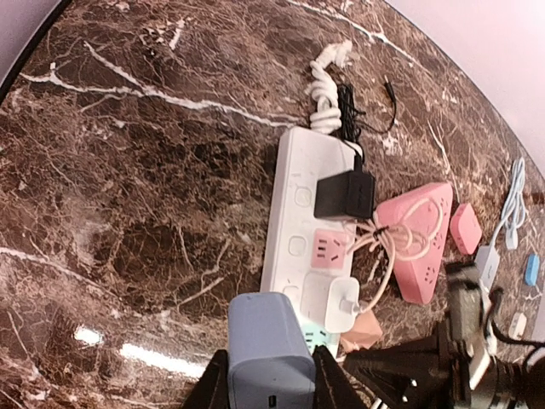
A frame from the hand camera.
the spot at <283, 60> camera distance - 28.3 cm
depth reading for the spot at <306, 256> - 24.2 cm
the spot at <83, 169> depth value - 21.3 cm
